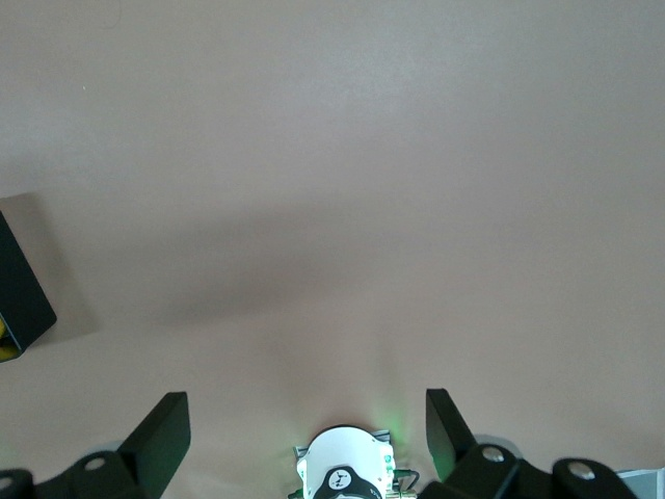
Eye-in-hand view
1. How far from pixel 471,73 is pixel 464,88?
(A) 1.2 centimetres
(B) 2.3 centimetres
(C) 4.5 centimetres
(B) 2.3 centimetres
2. What's the length of the vector from pixel 61,280 to pixel 423,409?
(A) 17.8 centimetres
(B) 66.9 centimetres
(C) 129.8 centimetres
(D) 34.5 centimetres
(B) 66.9 centimetres
3. Of pixel 563,143 and pixel 423,409, which sits deeper in the scene?
(A) pixel 423,409
(B) pixel 563,143
(A) pixel 423,409
4. hey which is further back, pixel 471,73 or pixel 314,429
(A) pixel 314,429
(B) pixel 471,73
(A) pixel 314,429
5. What's the depth of pixel 464,88 in this frame?
(A) 264.8 centimetres
(B) 59.0 centimetres
(C) 561.2 centimetres
(D) 125.0 centimetres
(B) 59.0 centimetres
6. what depth is pixel 61,280 at
(A) 18.0 centimetres
(B) 34.6 centimetres
(C) 66.4 centimetres
(D) 127.5 centimetres
(C) 66.4 centimetres
7. Distance from pixel 563,143 to pixel 536,234?
(A) 28.6 centimetres
(B) 14.5 centimetres
(C) 56.6 centimetres
(D) 111.9 centimetres
(B) 14.5 centimetres
